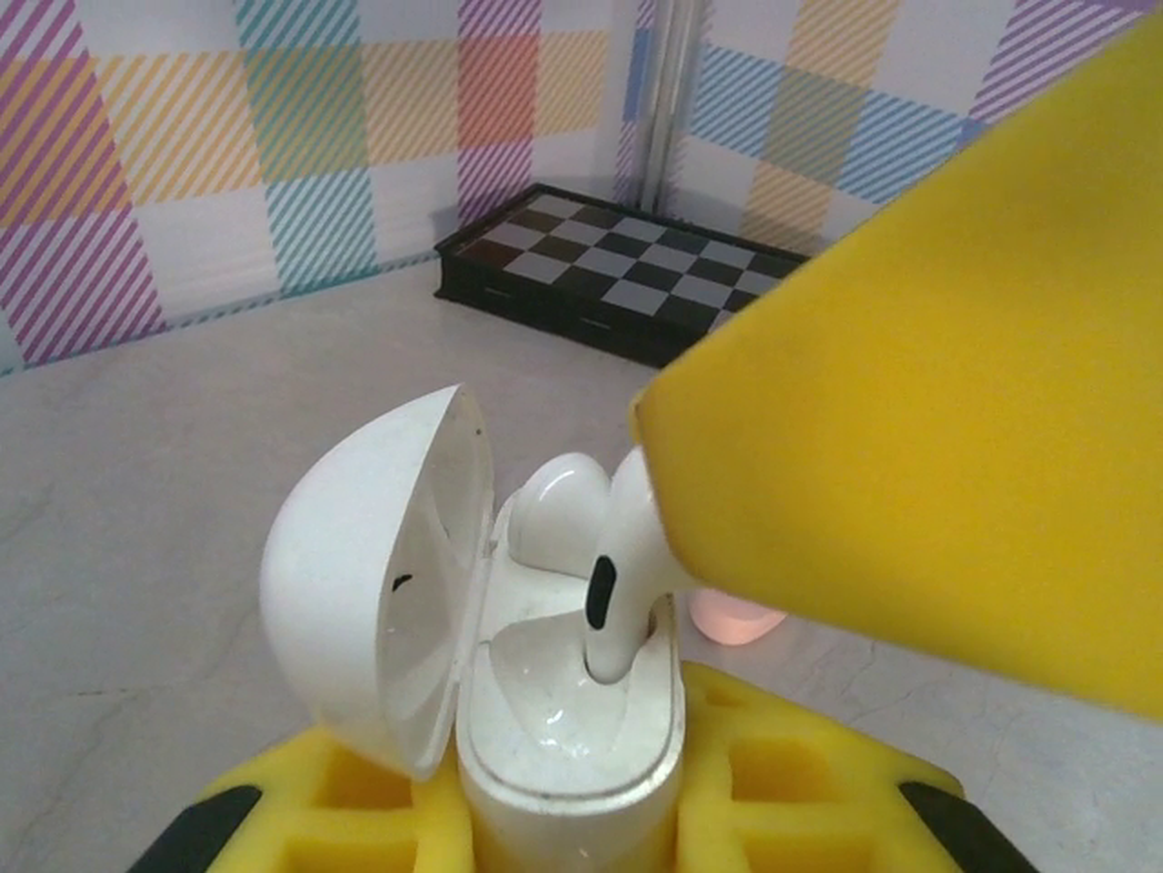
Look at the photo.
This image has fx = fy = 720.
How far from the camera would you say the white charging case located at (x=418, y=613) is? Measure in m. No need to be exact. about 0.06 meters
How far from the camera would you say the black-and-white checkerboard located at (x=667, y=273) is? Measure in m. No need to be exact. about 0.56 meters
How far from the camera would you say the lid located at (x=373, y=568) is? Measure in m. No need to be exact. about 0.06 meters
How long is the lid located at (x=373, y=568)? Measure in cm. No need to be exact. about 3 centimeters
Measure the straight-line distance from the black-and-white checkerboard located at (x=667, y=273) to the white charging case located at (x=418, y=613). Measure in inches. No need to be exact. about 21 inches
